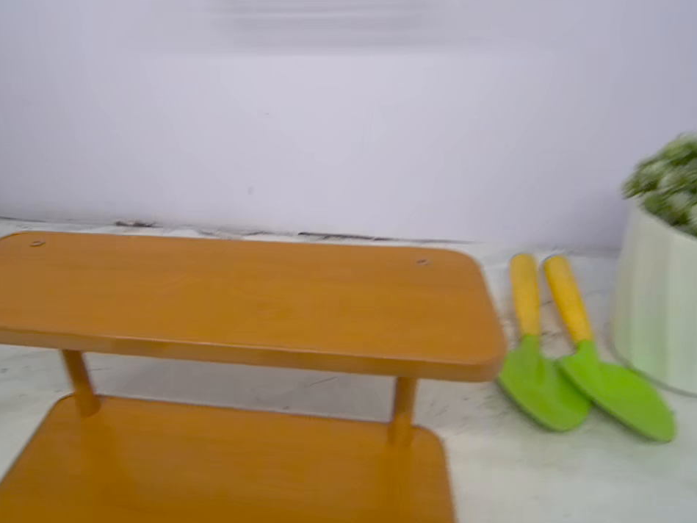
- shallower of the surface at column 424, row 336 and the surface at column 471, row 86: the surface at column 424, row 336
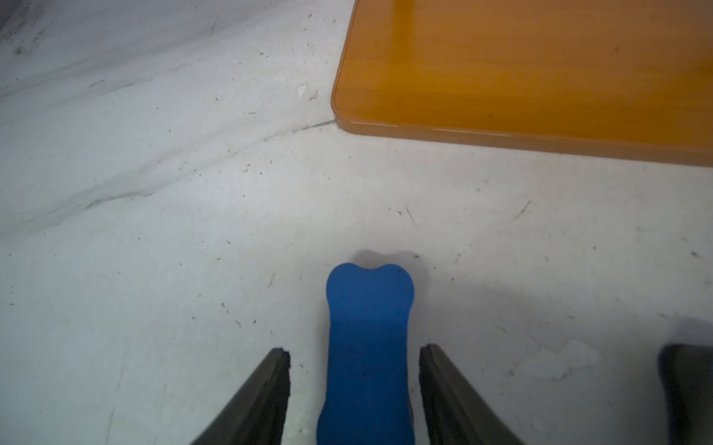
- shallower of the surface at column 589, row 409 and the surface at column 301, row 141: the surface at column 589, row 409
